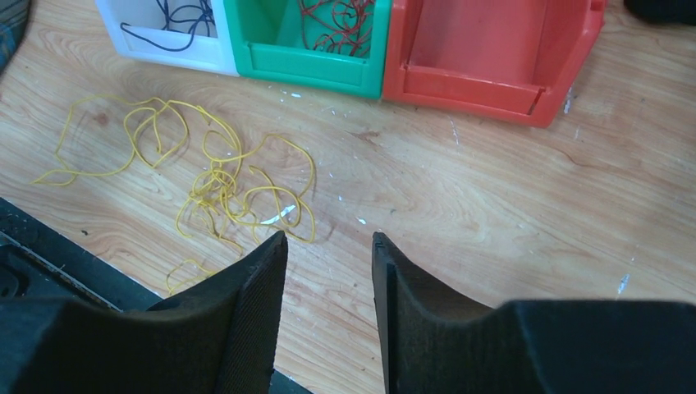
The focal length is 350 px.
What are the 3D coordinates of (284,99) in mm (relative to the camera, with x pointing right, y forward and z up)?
(-53, 312, 84)

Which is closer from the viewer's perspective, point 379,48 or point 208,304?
point 208,304

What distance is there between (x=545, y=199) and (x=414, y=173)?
99 millimetres

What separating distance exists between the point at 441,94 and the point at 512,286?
0.493 feet

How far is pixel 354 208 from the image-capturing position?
288 millimetres

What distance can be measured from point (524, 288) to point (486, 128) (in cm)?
12.5

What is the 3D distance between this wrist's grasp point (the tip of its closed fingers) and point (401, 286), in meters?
0.065

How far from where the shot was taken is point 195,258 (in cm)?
30.6

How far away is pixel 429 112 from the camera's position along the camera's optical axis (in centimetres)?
28.8

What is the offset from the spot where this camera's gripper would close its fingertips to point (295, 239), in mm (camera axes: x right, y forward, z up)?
(-35, 144, -17)

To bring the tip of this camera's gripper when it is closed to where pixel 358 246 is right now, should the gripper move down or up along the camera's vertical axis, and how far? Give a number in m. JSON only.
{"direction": "down", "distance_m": 0.022}

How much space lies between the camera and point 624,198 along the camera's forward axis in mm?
255

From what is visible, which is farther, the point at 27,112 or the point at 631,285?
the point at 27,112

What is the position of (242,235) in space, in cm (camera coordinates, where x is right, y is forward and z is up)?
(-8.7, 30.1, -3.5)

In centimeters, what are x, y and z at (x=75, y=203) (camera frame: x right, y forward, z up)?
(-25.8, 33.5, -0.8)

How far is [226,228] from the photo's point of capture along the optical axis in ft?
1.000

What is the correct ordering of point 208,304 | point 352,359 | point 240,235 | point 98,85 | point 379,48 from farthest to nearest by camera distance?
point 98,85 > point 240,235 > point 352,359 > point 379,48 > point 208,304

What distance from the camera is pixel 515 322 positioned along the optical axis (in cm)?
3.3

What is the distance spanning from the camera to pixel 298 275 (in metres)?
0.288

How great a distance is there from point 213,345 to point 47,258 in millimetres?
387

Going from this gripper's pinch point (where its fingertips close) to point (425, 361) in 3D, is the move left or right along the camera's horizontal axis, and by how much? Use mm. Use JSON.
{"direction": "right", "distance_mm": 19}

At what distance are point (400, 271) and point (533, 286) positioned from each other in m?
0.207

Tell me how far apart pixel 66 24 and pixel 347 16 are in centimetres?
30.2

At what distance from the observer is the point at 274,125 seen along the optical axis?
31.1 cm

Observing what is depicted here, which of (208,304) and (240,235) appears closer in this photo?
(208,304)

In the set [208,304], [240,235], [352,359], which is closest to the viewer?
[208,304]

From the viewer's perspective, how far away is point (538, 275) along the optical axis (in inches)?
10.16
